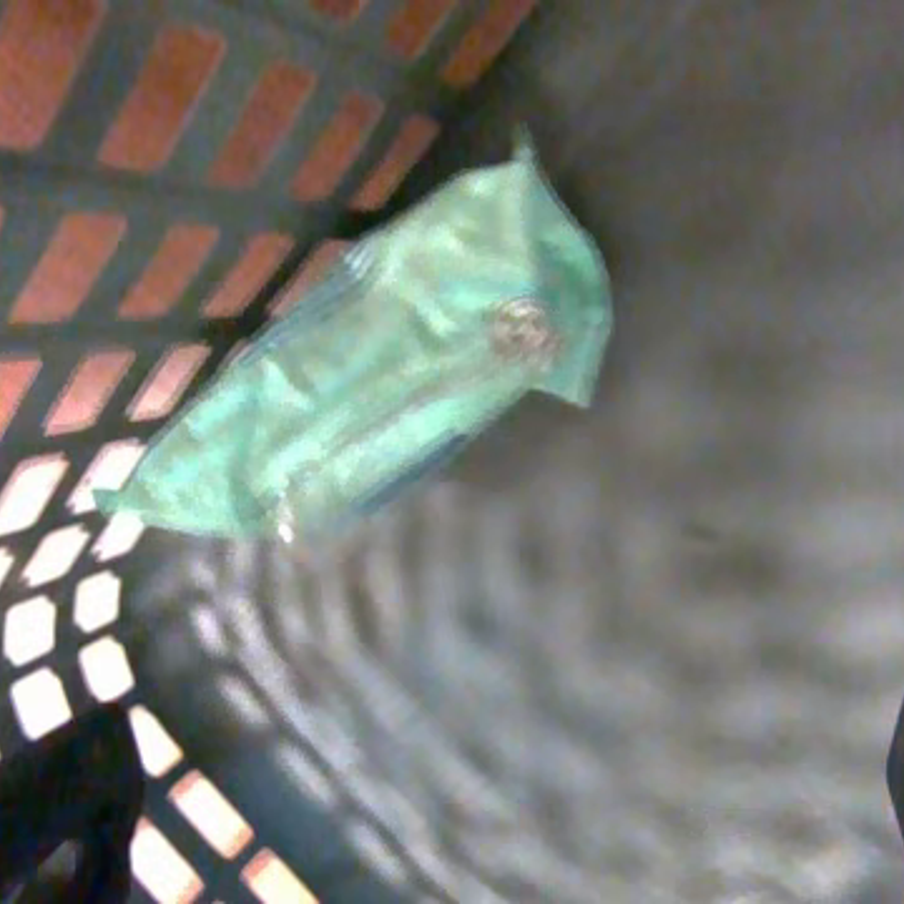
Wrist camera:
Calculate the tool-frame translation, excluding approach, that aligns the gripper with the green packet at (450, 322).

left by 1.4 cm, up by 2.1 cm

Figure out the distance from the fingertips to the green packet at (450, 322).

9.9 cm

